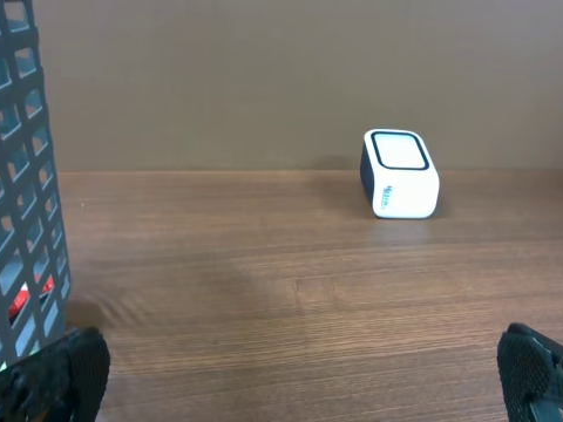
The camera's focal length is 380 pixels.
* **distance from camera to the scanner at (401, 176):** 489 millimetres
* **est. distance the scanner at (401, 176) to point (468, 329):** 216 millimetres
* **camera-to-point (34, 265) distance:** 260 millimetres
* **point (483, 189) depth estimate:** 604 millimetres
* **depth at point (468, 329):** 338 millimetres
